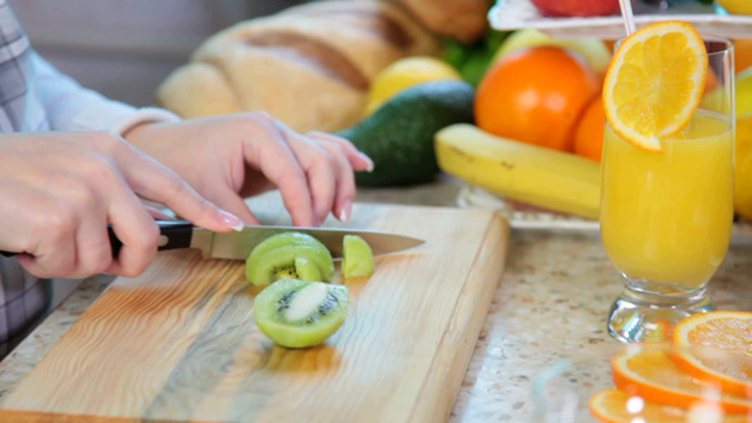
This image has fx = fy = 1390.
> The avocado at (409, 131) less wide than 100 mm?
yes
> How about the banana at (521, 169), does it exceed 50 mm across?
no
> The glass of orange juice at (670, 206) — real length (millimeters)?
About 156 mm.
